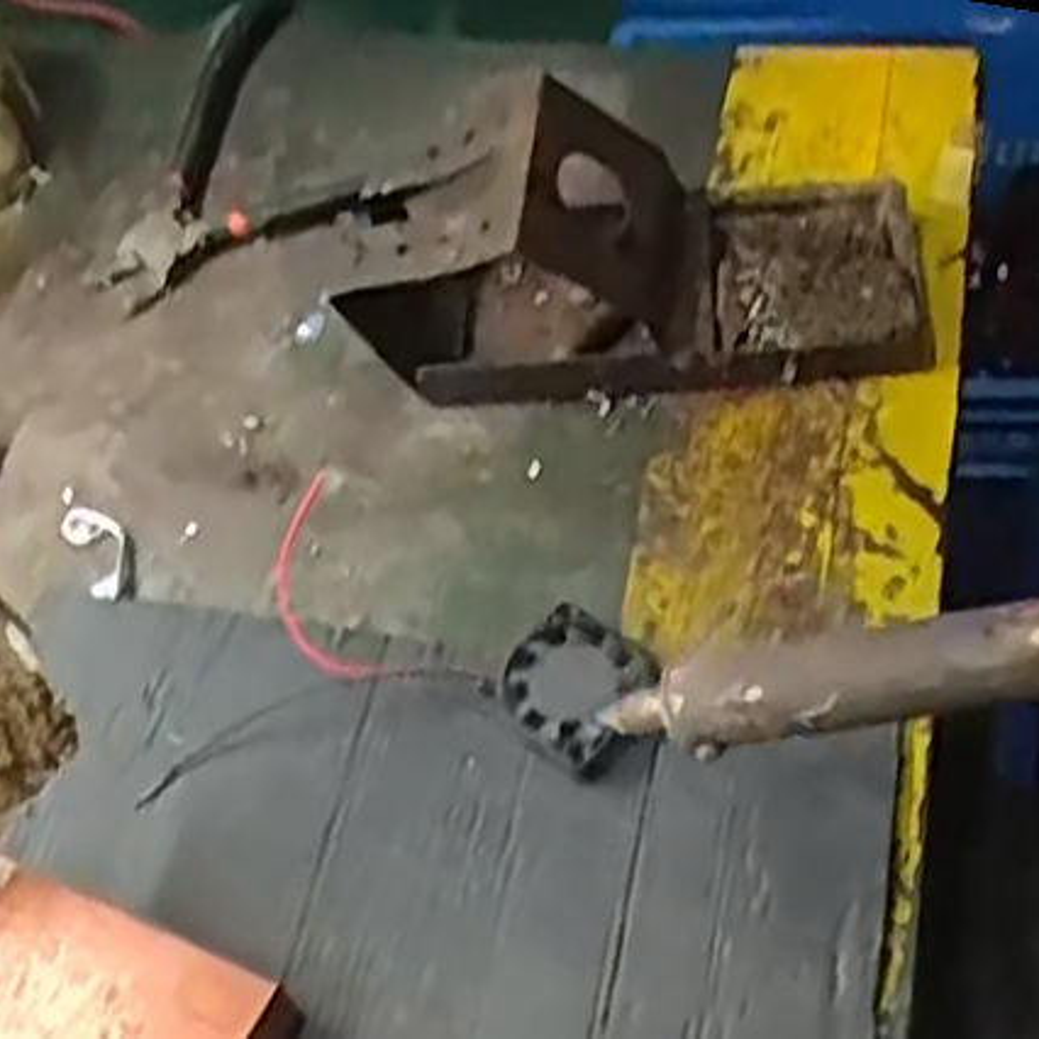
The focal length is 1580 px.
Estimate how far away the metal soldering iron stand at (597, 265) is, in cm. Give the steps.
Edge pixels: (326, 300), (919, 261)
Real span ≈ 18.7 cm
Span in pixels = √((919 - 326)² + (300 - 261)²) = 594 px
Distance = focal length · real span / span in pixels = 1580 · 18.7 / 594 = 49.7 cm
